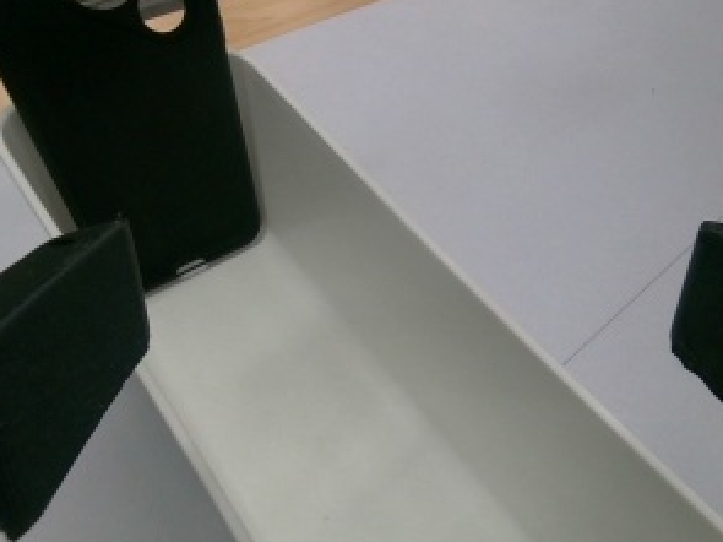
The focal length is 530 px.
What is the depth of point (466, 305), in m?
0.168
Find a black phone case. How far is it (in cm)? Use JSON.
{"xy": [121, 89], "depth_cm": 19.6}
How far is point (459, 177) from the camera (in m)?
0.325
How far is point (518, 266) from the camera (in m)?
0.291
